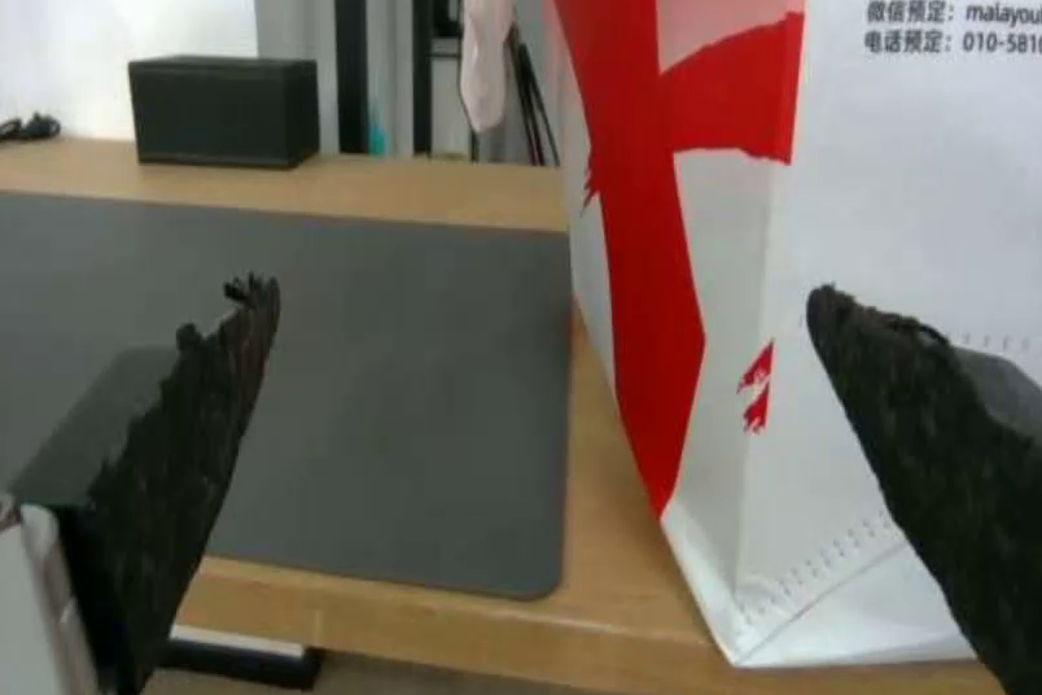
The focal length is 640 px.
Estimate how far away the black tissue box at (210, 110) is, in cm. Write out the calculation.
Actual span ≈ 22.8 cm
Endpoints: (132, 107), (317, 115)
Span in pixels = sqrt((317 - 132)^2 + (115 - 107)^2) = 185 px
Distance from the camera = focal length * actual span / span in pixels = 640 * 22.8 / 185 = 78.9 cm
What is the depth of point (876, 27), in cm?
18.2
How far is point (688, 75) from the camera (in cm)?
20.3
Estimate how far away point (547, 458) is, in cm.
33.9
